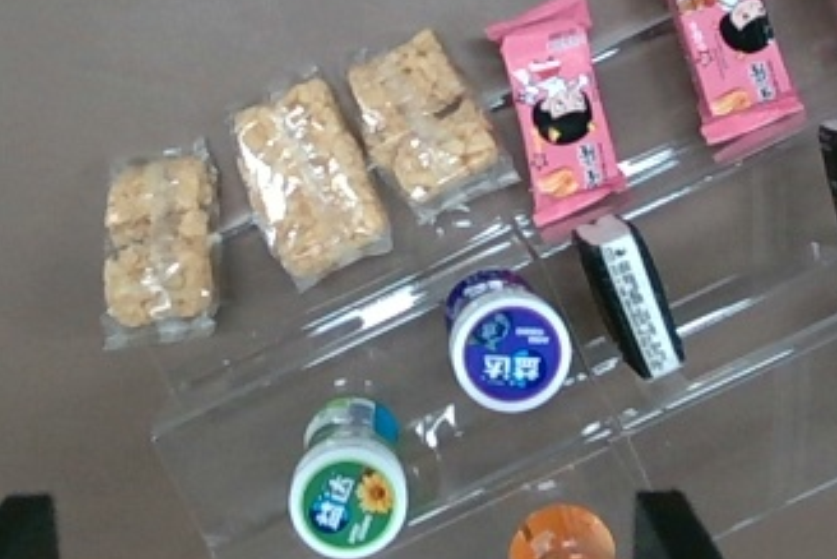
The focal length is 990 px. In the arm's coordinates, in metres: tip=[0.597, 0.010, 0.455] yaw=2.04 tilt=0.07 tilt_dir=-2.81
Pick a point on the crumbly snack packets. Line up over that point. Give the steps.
Crumbly snack packets: at (297, 177)
Where the gripper would land: (398, 207)
Offset right in the image ≈ -0.059 m
Offset up in the image ≈ 0.023 m
Image right, in the arm's axes = (cos(yaw), sin(yaw)) = (cos(2.04), sin(2.04)) = (-0.452, 0.892)
Image up, in the arm's axes = (-sin(yaw), cos(yaw)) = (-0.892, -0.452)
Move = offset right × image right + offset up × image up = -0.059 × (-0.452, 0.892) + 0.023 × (-0.892, -0.452) = (0.006, -0.063) m
Goal = tip + move = (0.597, 0.010) + (0.006, -0.063) = (0.603, -0.053) m
Length of the move = √(0.006² + (-0.063)²) = 0.063 m
Lined up to begin with (within 0.02 m)? 0.063 ≥ 0.02, so no
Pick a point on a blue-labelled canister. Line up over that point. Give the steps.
Blue-labelled canister: at (509, 340)
Where the gripper would land: (398, 207)
Offset right in the image ≈ 0.052 m
Offset up in the image ≈ -0.045 m
Image right, in the arm's axes = (cos(yaw), sin(yaw)) = (cos(2.04), sin(2.04)) = (-0.452, 0.892)
Image up, in the arm's axes = (-sin(yaw), cos(yaw)) = (-0.892, -0.452)
Move = offset right × image right + offset up × image up = 0.052 × (-0.452, 0.892) + (-0.045) × (-0.892, -0.452) = (0.017, 0.067) m
Goal = tip + move = (0.597, 0.010) + (0.017, 0.067) = (0.614, 0.077) m
Length of the move = √(0.017² + 0.067²) = 0.069 m
Lined up to begin with (within 0.02 m)? 0.069 ≥ 0.02, so no
